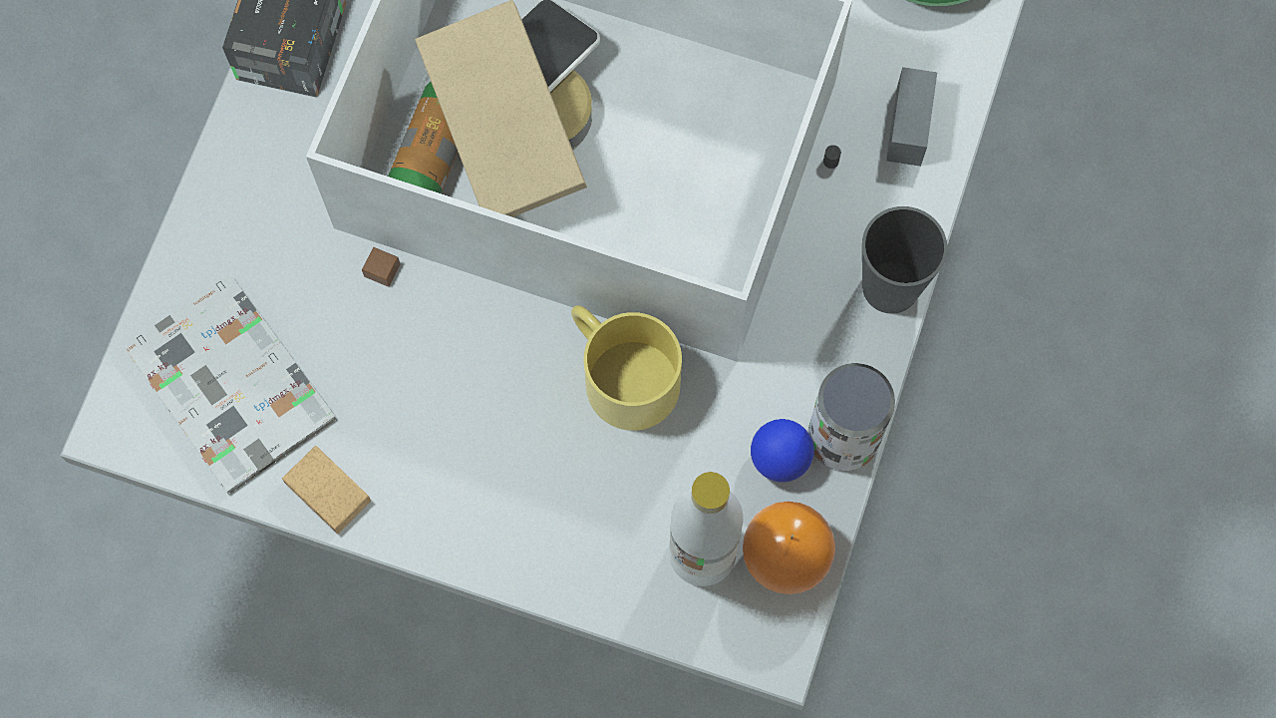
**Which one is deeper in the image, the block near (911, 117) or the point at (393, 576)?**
The point at (393, 576).

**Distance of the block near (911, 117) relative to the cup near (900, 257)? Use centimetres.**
Around 13 cm.

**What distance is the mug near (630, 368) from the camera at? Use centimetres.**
Around 189 cm.

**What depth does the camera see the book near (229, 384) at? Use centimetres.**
Around 188 cm.

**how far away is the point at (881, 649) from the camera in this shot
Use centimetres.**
Around 260 cm.

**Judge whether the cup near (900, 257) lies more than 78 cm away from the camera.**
Yes.

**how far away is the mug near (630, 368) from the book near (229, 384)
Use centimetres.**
Around 37 cm.

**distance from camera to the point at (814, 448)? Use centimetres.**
Around 185 cm.

